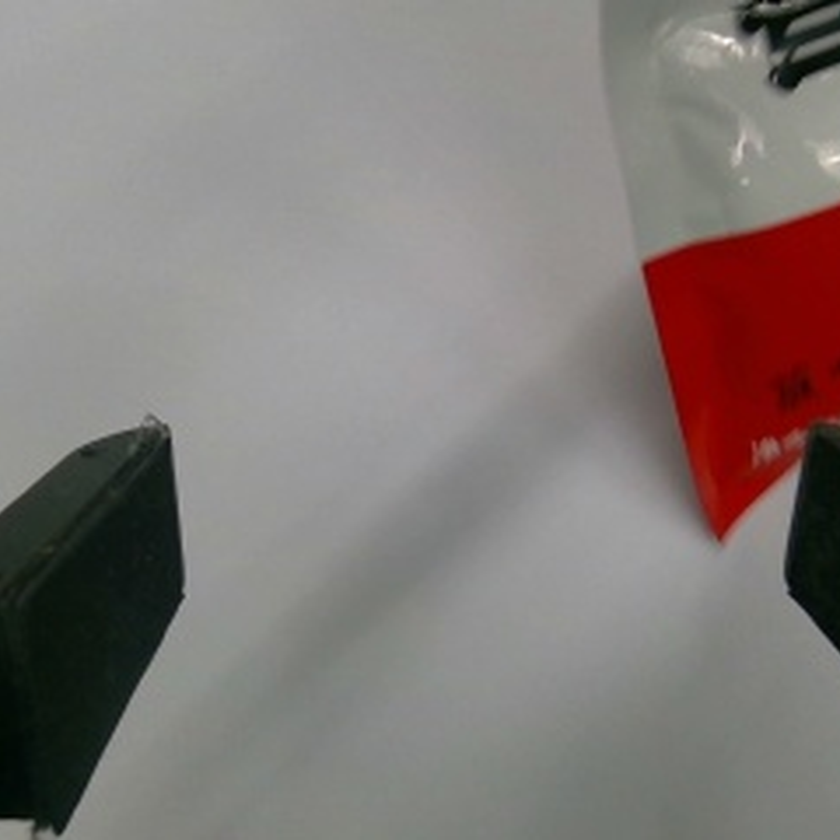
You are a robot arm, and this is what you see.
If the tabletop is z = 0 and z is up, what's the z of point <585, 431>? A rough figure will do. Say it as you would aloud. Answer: Zero millimetres.
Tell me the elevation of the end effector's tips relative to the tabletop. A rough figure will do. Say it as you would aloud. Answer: Fifty-six millimetres.
